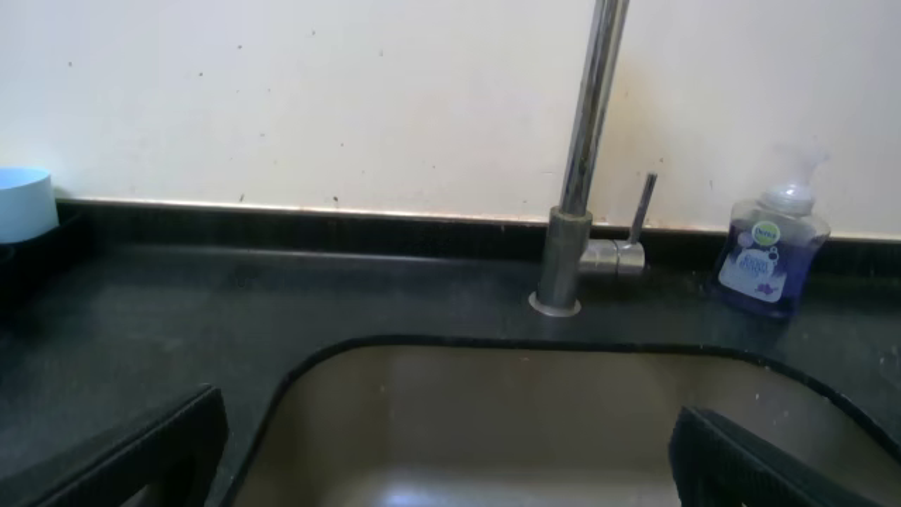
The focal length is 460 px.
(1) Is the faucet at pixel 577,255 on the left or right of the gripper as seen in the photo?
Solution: Right, no doubt.
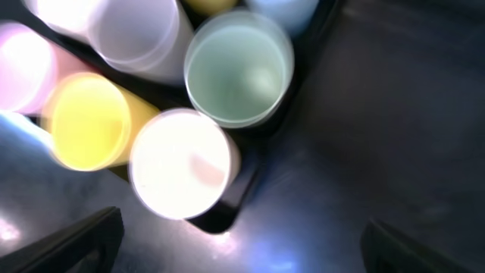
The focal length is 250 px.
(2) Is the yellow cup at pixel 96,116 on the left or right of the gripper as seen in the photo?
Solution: Left, no doubt.
